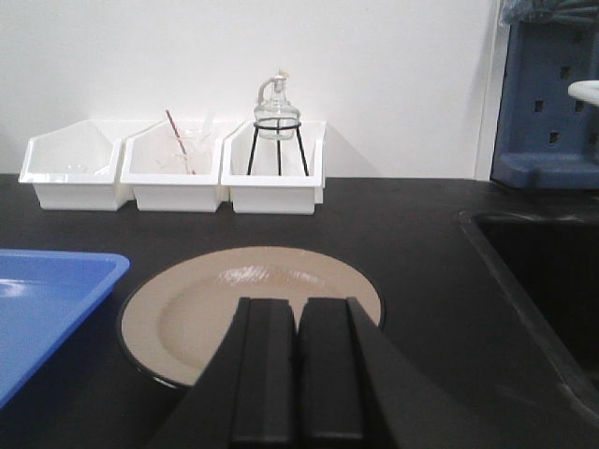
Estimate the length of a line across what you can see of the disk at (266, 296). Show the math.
True size: about 21.7 cm
Edge pixels: (125, 344), (353, 268)
Size in pixels = sqrt((353 - 125)^2 + (344 - 268)^2) = 240 px
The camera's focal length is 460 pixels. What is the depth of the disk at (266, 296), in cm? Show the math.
Depth = focal length * true size / size in pixels = 460 * 21.7 / 240 = 41.6 cm
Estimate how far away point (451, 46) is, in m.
0.815
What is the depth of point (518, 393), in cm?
36.6
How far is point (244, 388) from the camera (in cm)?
8.2
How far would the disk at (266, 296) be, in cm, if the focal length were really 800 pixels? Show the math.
Depth = focal length * true size / size in pixels = 800 * 21.7 / 240 = 72.3 cm
